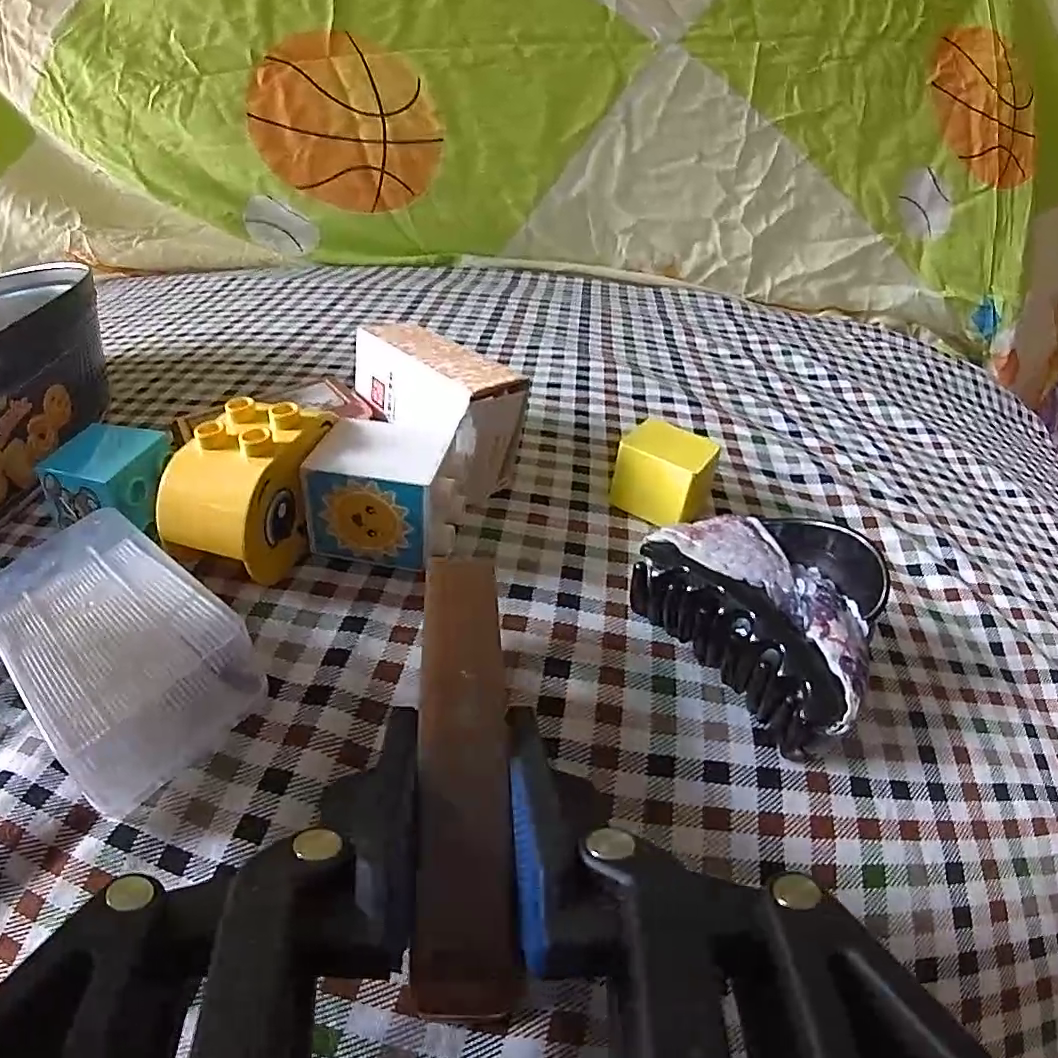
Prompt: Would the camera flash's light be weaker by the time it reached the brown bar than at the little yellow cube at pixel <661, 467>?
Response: no

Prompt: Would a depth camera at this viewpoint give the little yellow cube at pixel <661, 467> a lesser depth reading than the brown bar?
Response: no

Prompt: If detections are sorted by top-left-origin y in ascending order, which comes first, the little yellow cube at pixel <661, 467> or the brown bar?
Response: the little yellow cube

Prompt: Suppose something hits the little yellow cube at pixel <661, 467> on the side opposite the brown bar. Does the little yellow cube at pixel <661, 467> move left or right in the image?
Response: left

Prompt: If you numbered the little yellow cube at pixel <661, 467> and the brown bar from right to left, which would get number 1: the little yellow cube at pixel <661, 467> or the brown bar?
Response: the little yellow cube

